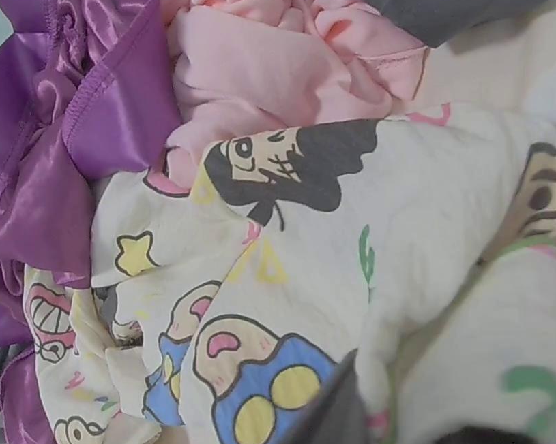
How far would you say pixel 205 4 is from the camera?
4.17 inches

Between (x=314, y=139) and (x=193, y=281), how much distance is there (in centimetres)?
7.0

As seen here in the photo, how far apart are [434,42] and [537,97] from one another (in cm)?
3.7

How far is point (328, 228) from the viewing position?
9.4 centimetres

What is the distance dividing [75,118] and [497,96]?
0.478 ft

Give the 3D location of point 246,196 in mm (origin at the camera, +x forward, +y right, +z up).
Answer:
(101, -9, 7)

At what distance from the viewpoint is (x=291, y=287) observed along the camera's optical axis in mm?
99

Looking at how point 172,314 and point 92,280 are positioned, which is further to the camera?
point 92,280

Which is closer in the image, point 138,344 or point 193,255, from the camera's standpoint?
point 193,255

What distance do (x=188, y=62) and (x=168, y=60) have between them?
1.1cm

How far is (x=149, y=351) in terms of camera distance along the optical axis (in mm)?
138

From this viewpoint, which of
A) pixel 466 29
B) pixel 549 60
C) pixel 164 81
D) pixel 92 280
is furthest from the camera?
pixel 92 280

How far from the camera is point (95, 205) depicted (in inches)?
5.84

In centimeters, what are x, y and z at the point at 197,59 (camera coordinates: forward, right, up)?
(10.7, -2.7, 4.9)

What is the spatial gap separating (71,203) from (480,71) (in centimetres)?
15.9

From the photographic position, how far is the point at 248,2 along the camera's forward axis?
9.9 cm

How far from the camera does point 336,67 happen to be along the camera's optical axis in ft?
0.326

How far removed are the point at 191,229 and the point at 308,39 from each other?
2.87 inches

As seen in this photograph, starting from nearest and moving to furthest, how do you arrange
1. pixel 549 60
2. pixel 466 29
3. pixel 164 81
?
1. pixel 549 60
2. pixel 466 29
3. pixel 164 81

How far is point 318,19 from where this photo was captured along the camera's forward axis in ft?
0.318

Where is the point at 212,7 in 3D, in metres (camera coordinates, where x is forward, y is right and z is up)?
(0.105, -0.025, 0.068)

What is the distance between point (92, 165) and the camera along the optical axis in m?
0.138

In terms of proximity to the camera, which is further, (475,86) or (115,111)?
(115,111)
